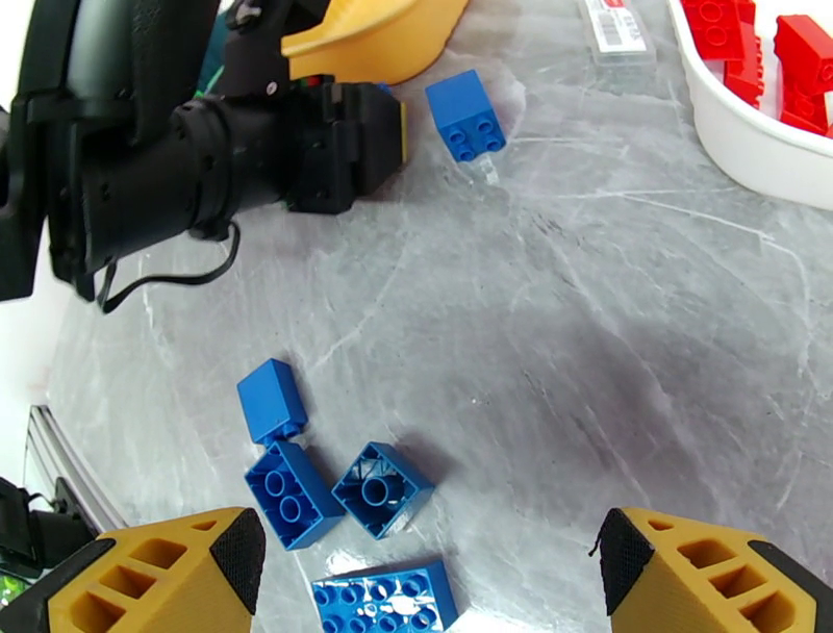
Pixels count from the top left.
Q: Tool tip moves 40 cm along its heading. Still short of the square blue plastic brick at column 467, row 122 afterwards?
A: no
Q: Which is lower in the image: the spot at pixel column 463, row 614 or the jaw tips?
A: the spot at pixel column 463, row 614
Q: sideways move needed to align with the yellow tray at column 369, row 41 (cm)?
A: 3.8 cm to the left
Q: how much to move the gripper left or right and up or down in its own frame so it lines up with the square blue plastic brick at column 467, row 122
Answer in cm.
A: 1.9 cm to the right and 7.8 cm up
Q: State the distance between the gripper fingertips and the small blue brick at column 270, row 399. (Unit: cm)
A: 15.9 cm
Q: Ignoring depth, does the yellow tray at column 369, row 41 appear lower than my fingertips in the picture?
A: no
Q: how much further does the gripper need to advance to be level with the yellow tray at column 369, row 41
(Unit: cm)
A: 23.0 cm
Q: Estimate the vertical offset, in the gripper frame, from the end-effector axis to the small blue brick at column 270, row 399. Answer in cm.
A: 5.6 cm down
